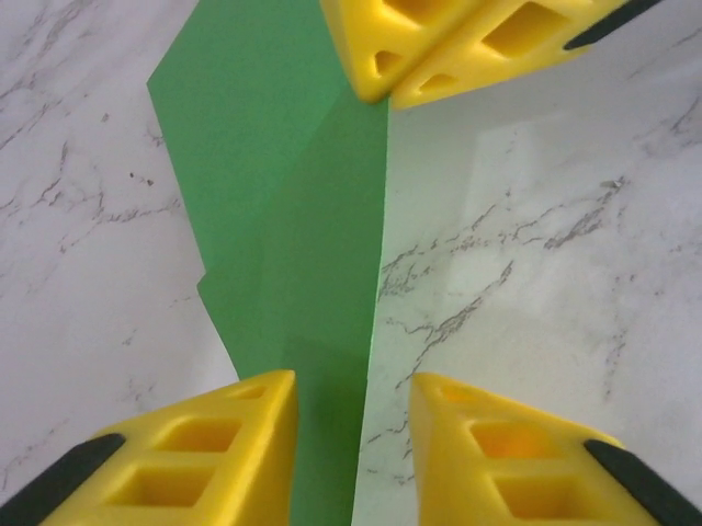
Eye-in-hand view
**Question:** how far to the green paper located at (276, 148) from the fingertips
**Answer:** approx. 80 mm

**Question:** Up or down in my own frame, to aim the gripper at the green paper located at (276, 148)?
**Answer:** up

